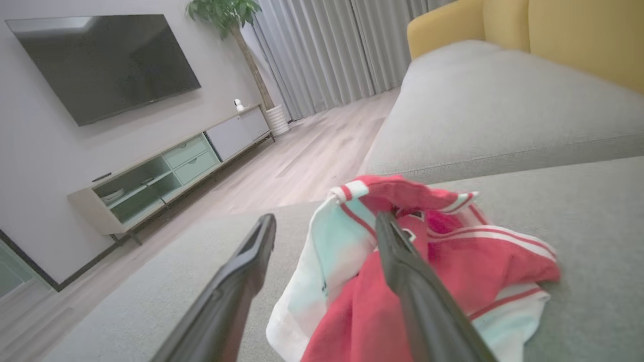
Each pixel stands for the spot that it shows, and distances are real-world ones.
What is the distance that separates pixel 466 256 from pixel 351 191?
0.097 m

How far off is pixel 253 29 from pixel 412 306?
13.649 feet

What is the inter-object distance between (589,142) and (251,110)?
2.889 meters

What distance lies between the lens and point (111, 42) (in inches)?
74.36

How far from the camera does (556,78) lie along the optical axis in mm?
560

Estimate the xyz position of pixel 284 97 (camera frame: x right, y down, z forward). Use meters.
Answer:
(-0.590, -1.597, 3.794)

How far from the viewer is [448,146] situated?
509 mm

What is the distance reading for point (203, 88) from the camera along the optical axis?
2.662m

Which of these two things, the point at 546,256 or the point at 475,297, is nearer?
the point at 475,297

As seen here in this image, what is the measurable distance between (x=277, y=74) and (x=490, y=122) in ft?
12.069

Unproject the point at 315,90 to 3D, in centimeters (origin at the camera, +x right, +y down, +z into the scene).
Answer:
(-10.7, -160.6, 359.0)

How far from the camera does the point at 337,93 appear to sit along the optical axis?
3.520 meters

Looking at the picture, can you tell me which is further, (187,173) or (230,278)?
(187,173)

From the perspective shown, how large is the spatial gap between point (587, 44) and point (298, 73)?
11.084 ft

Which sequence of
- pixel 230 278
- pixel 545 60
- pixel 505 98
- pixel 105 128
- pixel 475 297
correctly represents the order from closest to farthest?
pixel 230 278, pixel 475 297, pixel 505 98, pixel 545 60, pixel 105 128

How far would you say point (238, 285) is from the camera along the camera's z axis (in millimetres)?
74

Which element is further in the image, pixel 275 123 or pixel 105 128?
pixel 275 123

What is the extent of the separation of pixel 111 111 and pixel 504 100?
247.2cm

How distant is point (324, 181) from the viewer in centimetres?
148.9

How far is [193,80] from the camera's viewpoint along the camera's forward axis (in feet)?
8.117

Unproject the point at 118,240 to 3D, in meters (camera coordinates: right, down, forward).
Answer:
(-1.583, 0.304, 1.887)

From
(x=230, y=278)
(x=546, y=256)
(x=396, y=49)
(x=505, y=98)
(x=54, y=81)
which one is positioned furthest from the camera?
(x=396, y=49)

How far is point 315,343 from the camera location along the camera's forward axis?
0.415 ft
